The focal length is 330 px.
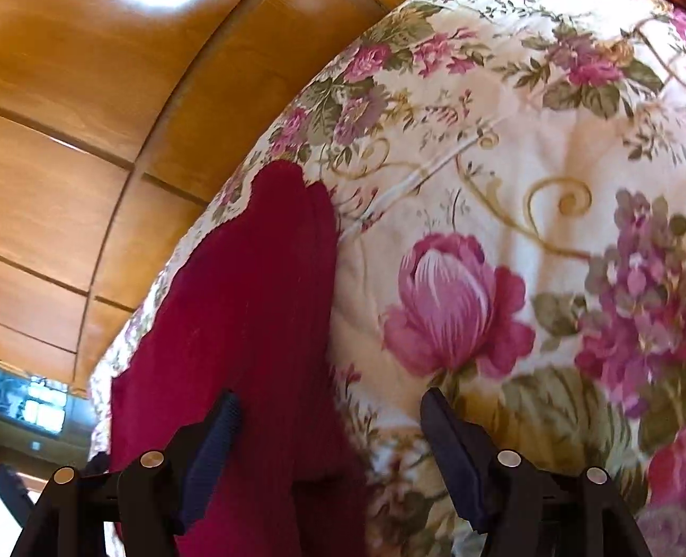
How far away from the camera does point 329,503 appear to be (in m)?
0.11

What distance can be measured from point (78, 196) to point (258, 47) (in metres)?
0.39

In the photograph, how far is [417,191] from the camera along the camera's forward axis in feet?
0.51

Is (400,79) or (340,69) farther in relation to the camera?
(340,69)

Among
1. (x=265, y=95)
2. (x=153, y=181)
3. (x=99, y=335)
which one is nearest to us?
(x=265, y=95)

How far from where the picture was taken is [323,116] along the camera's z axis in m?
0.27

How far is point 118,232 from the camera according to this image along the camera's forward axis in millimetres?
493

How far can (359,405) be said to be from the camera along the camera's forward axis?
0.13m

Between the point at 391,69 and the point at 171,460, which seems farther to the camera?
the point at 391,69

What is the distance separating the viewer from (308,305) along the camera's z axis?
0.15 meters

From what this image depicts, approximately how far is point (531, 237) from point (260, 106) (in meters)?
0.39

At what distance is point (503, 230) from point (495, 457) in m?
0.08

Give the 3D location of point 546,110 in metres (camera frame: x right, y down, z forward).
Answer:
(0.094, -0.081, 0.116)

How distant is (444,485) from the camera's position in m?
0.09

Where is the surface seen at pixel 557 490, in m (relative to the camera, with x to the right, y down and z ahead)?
(0.057, 0.053, 0.058)

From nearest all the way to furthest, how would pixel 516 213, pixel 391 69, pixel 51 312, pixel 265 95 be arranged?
pixel 516 213 → pixel 391 69 → pixel 265 95 → pixel 51 312

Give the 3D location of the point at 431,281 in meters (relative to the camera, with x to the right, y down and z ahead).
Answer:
(0.036, 0.001, 0.129)

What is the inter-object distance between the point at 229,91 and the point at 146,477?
43.2 centimetres

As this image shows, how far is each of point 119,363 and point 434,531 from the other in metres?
0.79

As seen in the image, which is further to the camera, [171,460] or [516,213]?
[516,213]

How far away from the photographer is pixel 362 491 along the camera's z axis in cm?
10.6

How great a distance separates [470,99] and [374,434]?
178 mm

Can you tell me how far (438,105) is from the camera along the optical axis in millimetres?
174
